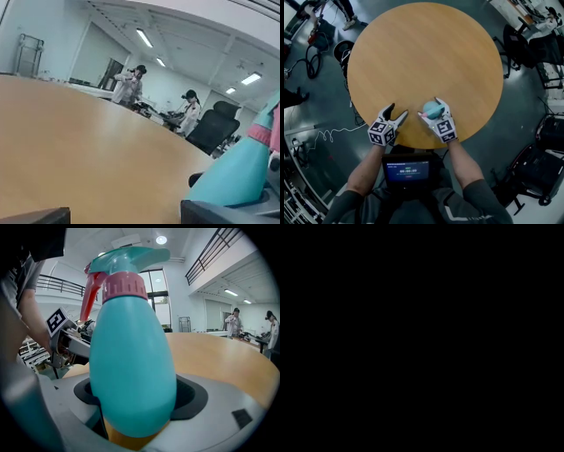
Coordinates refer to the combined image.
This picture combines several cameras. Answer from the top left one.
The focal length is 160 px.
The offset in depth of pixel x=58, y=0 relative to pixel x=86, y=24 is -1.06 meters.
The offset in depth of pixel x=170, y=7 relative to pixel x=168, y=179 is 2.05 meters.
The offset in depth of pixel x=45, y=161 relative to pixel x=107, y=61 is -5.67 meters.
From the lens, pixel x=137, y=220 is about 0.16 meters away.
